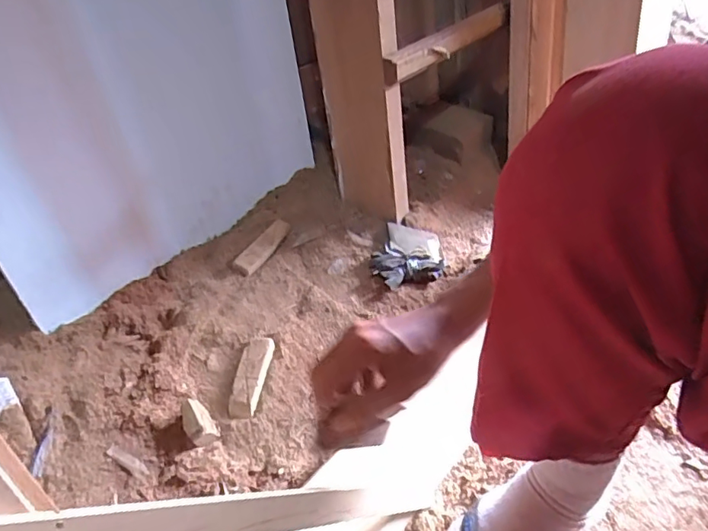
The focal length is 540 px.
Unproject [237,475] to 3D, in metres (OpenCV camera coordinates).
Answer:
(-0.135, 0.244, 0.626)

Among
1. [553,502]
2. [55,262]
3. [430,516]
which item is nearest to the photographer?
[553,502]

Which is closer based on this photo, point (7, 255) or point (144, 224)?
point (7, 255)

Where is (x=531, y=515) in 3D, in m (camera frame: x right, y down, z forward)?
(0.174, 0.244, 0.525)

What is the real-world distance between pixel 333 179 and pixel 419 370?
62.2cm

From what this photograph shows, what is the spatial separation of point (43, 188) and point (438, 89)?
781mm

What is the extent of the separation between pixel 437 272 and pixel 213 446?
0.422 metres

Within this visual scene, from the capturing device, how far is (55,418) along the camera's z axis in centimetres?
66.3

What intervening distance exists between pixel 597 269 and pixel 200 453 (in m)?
0.512

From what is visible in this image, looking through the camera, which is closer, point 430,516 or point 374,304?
point 430,516

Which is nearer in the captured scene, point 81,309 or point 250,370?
point 250,370

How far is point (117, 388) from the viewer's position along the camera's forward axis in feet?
2.288

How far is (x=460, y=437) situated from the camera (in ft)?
2.132

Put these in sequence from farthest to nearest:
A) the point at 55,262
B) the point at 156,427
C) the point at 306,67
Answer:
the point at 306,67
the point at 55,262
the point at 156,427

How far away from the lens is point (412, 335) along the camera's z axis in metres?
0.471

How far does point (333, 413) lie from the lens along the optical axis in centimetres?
45.9

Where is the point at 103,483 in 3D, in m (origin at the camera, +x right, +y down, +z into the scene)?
(-0.285, 0.248, 0.610)

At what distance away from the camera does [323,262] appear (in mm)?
883

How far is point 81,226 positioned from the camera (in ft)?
2.440

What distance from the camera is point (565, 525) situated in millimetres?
516

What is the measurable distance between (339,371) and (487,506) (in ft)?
0.851

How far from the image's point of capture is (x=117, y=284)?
32.20 inches

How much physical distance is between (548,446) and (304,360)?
0.410 meters
